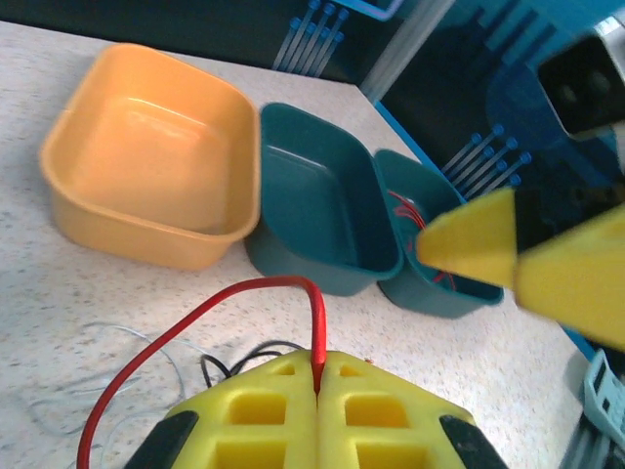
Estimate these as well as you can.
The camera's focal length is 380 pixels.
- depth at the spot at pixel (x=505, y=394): 45 centimetres
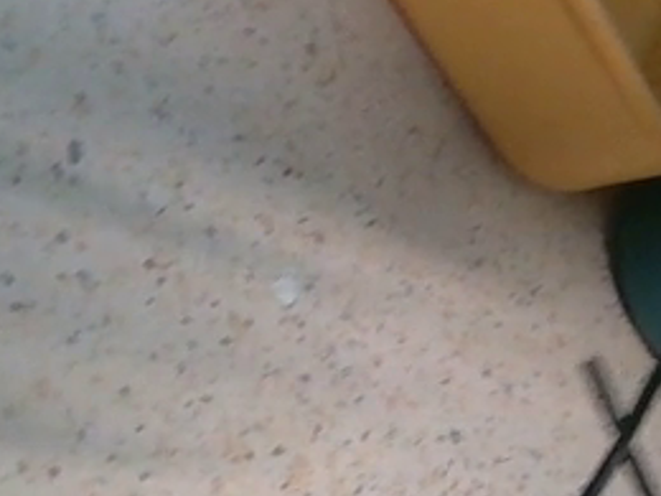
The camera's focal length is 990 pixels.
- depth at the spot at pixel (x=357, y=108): 29 centimetres
